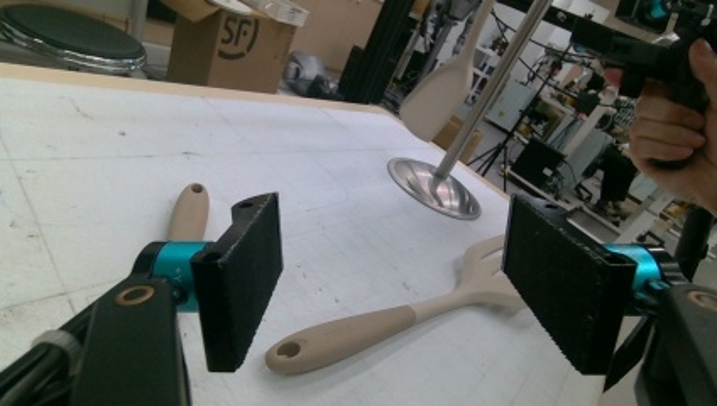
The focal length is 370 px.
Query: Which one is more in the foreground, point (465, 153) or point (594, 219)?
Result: Point (465, 153)
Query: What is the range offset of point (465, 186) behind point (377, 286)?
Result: Approximately 30.5 cm
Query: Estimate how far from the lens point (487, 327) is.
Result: Approximately 31.0 cm
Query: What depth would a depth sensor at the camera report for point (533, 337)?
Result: Approximately 32.6 cm
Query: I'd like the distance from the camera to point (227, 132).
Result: Approximately 40.2 cm
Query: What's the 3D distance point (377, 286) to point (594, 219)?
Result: Approximately 338.5 cm
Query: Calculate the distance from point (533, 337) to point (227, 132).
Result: Approximately 36.8 cm
